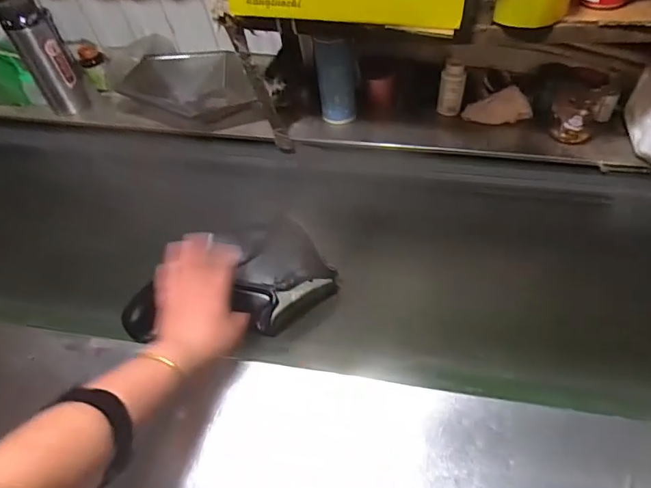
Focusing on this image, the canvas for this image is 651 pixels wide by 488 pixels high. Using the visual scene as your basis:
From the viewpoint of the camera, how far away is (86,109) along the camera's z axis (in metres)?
1.098

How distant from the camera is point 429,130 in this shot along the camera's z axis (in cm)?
94.2

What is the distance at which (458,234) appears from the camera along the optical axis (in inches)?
34.92

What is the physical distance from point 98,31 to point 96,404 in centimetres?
100.7

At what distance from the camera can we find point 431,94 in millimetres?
934

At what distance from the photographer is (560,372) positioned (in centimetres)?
74.8

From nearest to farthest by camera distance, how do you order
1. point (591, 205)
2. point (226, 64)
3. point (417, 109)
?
point (591, 205) → point (417, 109) → point (226, 64)

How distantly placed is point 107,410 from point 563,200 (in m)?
0.769

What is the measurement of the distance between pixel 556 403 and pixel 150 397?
2.067 ft

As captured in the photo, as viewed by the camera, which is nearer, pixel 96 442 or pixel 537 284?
pixel 96 442

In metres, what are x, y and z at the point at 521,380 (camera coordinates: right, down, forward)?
(0.345, 0.240, 0.784)

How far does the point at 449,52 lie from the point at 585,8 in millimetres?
352

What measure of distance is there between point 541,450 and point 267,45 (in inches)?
35.99

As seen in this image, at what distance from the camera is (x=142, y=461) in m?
0.615

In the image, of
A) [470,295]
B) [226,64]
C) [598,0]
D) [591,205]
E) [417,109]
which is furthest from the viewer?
[226,64]

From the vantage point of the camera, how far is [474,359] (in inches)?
32.84

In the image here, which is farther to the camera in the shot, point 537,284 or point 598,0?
point 537,284

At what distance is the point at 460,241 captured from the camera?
883mm

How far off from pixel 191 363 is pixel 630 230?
27.37 inches

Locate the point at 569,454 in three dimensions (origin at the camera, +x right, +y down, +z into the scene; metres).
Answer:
(0.273, 0.236, 0.495)

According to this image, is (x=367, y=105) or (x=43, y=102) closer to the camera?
(x=367, y=105)

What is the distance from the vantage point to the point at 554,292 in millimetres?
781

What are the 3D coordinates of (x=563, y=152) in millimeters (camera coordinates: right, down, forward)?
(453, -175, 840)
